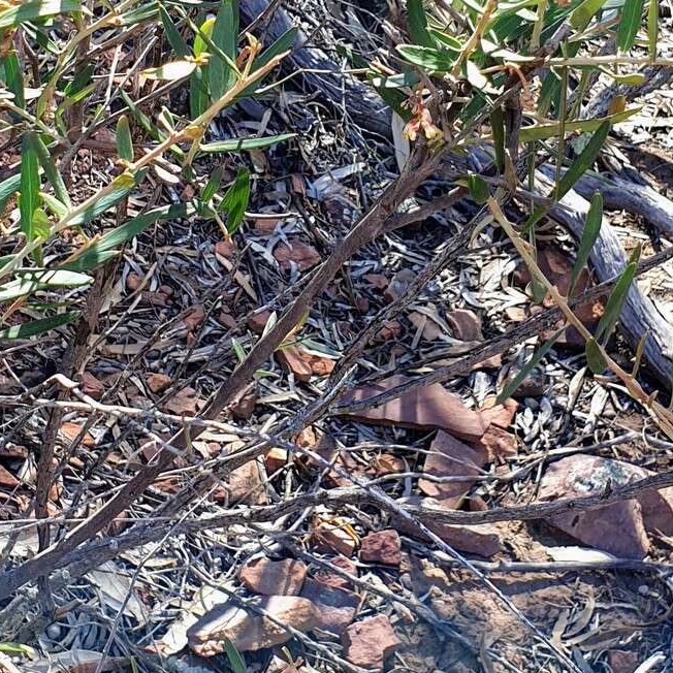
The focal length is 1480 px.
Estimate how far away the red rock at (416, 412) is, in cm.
255.5
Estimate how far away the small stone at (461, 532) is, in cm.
237.1
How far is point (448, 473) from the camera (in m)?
2.477
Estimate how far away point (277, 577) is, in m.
2.232
